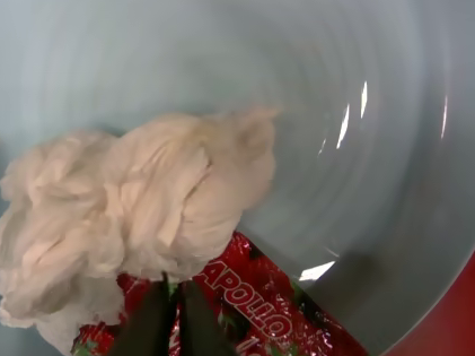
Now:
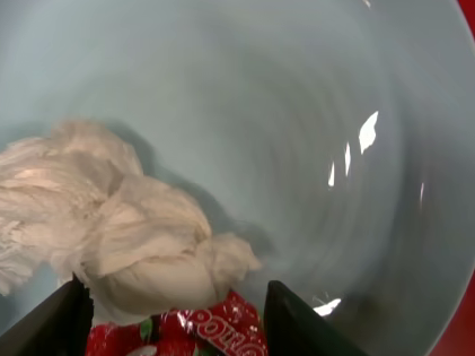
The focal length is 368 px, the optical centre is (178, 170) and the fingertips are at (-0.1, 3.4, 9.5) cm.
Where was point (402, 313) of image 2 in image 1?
[404, 271]
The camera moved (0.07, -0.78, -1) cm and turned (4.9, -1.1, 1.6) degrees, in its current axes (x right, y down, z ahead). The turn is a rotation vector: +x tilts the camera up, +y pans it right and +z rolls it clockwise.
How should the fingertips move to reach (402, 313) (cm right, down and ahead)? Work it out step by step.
Match in image 1: (404, 271)
Lens distortion: small
With the camera's turn undone = (404, 271) rotated by (-4.9, 1.1, -1.6) degrees = (424, 300)
Parallax in x = 424 - 402 = 22 px
Pixels from centre = 424 - 178 = 246 px
Depth = (focal length * move right - pixels from centre * move ahead) / parallax = (368 * 0.07 - 246 * (-1)) / 22 = (25.76 - (-246)) / 22 = 271.76 / 22 = 12.4 cm
Right of the camera ~ 7.7 cm
Down from the camera ~ 4.9 cm
Offset = (right, down, depth) - fingertips = (7.7, 4.9, 12.4) - (-0.1, 3.4, 9.5) = (7.8, 1.5, 2.9) cm
Would closing now pinch that exact spot? no
